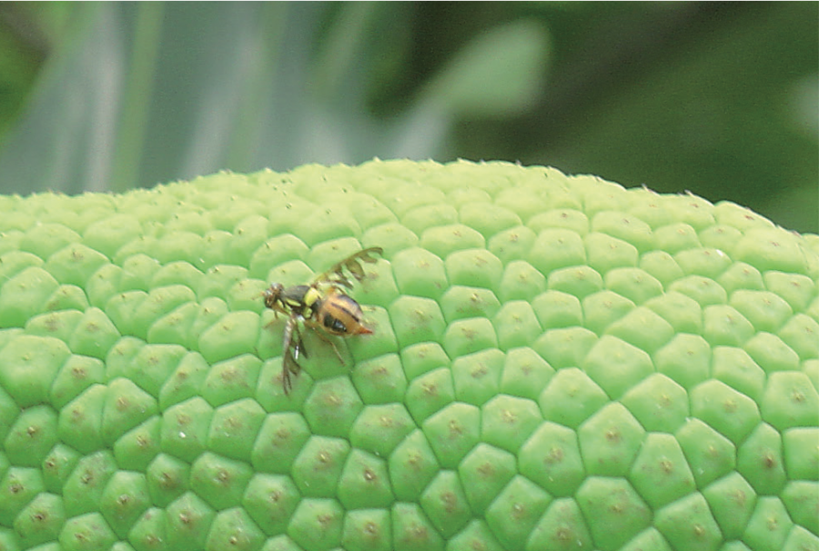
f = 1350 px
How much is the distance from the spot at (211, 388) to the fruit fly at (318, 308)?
approximately 0.9 cm
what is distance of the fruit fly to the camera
approximately 8.9 cm
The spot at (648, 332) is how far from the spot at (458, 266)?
approximately 1.3 cm
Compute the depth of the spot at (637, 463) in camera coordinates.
approximately 8.5 cm
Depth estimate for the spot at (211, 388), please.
approximately 8.8 cm
